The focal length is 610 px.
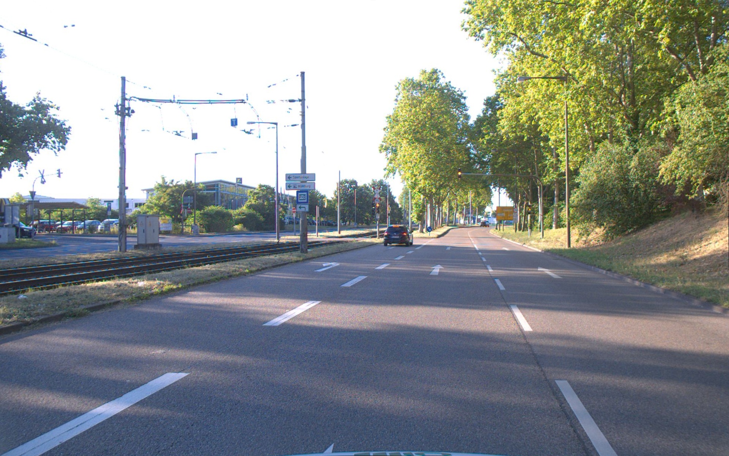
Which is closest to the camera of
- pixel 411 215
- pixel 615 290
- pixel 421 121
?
pixel 615 290

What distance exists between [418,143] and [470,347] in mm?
67034

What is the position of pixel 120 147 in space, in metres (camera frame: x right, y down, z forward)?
(-12.05, -3.54, 29.58)

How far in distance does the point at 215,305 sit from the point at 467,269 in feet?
38.6

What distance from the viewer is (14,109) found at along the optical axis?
58.1 metres

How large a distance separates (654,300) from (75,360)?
11.0 metres

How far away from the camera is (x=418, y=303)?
1207 centimetres

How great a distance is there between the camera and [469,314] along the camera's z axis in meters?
10.6

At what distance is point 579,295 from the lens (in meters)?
13.5

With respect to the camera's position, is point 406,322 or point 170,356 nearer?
point 170,356

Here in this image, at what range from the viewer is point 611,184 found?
34.5m

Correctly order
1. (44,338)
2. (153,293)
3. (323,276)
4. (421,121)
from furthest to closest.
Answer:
1. (421,121)
2. (323,276)
3. (153,293)
4. (44,338)

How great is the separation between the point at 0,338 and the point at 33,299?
2.65 meters

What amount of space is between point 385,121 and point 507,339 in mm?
70769

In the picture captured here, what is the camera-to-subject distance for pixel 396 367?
659cm

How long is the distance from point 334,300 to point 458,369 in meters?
5.87

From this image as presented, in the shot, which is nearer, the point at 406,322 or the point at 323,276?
the point at 406,322

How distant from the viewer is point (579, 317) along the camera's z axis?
33.9 feet

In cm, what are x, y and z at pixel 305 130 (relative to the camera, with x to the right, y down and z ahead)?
(-303, -413, 2843)

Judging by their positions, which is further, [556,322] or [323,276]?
[323,276]

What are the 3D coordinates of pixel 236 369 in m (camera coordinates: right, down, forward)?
(-1.43, 1.47, 6.53)

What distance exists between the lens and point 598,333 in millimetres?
8781

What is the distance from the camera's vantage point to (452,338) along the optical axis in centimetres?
828
